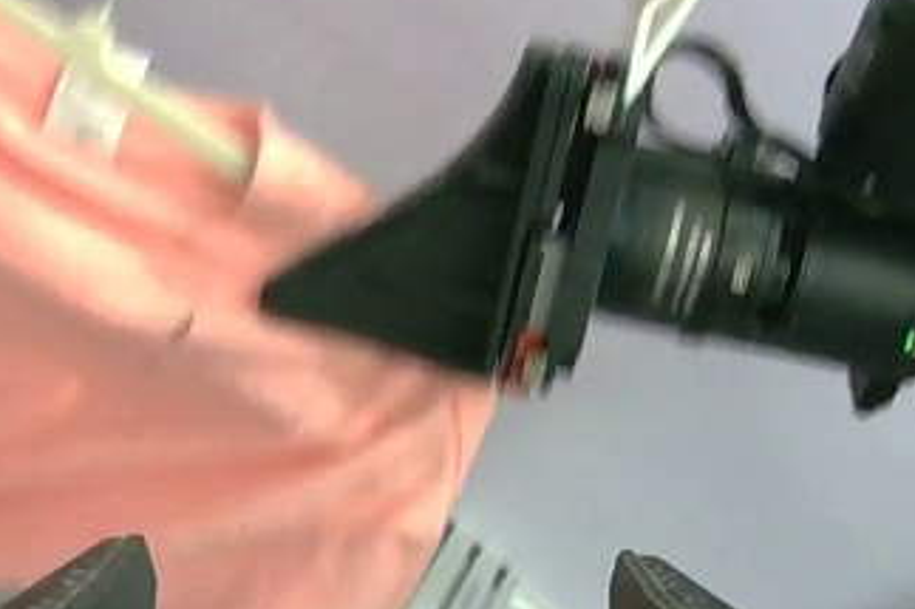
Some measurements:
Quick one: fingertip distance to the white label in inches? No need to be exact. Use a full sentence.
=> The Euclidean distance from the gripper fingertips to the white label is 10 inches.
